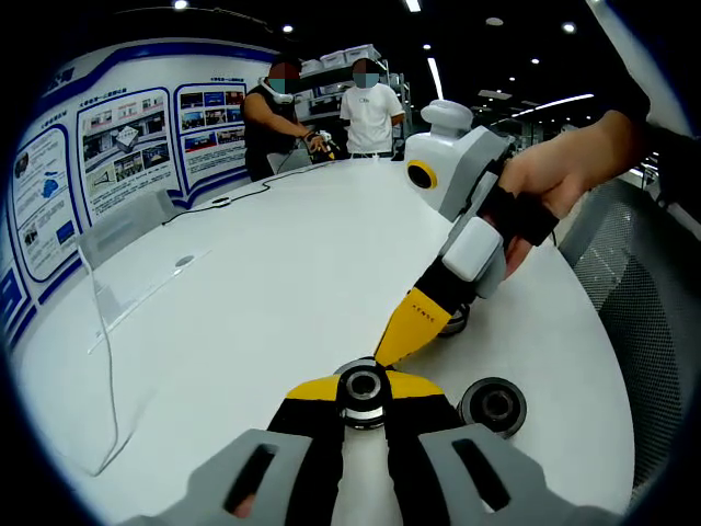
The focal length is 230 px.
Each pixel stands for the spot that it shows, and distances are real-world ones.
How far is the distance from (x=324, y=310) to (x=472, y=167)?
0.17m

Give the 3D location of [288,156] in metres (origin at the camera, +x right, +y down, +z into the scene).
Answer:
(-0.465, -0.755, 1.370)

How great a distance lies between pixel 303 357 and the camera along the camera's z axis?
0.527 ft

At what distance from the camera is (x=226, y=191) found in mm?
2104

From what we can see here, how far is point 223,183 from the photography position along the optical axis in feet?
6.72

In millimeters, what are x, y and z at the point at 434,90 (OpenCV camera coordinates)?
(1876, -4406, 4237)

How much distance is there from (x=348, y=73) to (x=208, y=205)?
91.21 inches

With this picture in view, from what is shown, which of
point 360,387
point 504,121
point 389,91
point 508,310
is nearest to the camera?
point 360,387

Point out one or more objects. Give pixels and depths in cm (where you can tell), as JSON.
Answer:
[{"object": "wheel", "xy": [364, 396], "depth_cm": 11.0}, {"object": "clear plastic stand", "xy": [122, 258]}]

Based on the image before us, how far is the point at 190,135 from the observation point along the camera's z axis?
1.47 metres

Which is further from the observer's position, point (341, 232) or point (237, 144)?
point (237, 144)

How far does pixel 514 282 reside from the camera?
21.0 cm

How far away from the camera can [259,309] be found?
0.692 feet

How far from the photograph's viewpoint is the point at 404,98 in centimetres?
281.5

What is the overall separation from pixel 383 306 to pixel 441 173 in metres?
0.12

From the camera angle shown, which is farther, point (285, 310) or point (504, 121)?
point (504, 121)

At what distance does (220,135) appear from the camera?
1.80 meters

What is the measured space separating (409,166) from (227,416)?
0.716ft
